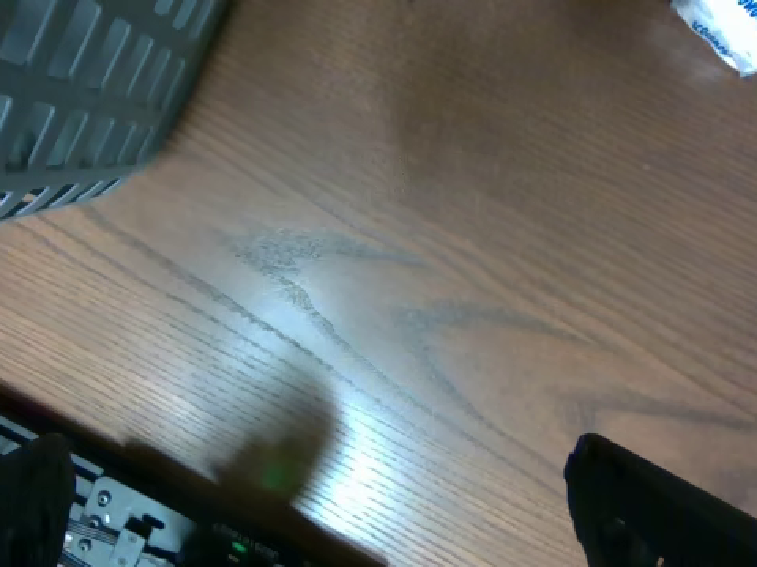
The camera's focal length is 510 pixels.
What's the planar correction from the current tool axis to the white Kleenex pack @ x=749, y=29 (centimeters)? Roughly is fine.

right: 20, up: 8

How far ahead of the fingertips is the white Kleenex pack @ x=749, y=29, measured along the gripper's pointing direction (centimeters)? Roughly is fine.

19

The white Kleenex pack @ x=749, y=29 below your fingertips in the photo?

no

